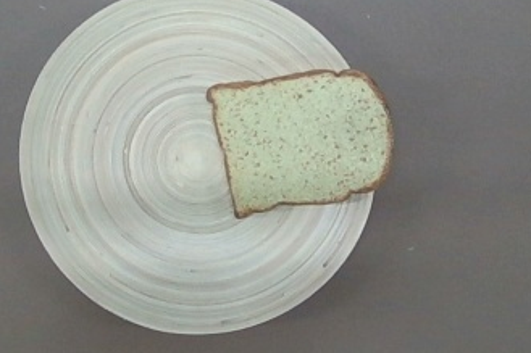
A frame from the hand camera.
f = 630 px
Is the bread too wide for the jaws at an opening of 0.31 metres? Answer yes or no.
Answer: no
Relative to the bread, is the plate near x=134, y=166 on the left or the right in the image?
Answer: left
